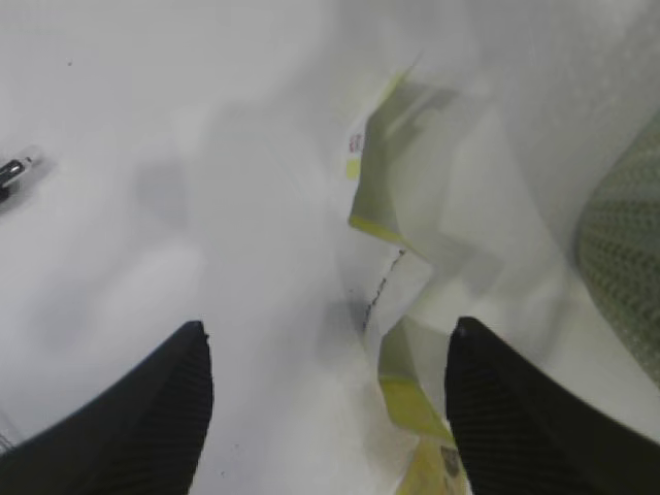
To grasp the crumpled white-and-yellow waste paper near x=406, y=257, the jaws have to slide right.
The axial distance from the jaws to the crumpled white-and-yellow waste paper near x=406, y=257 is 4 centimeters.
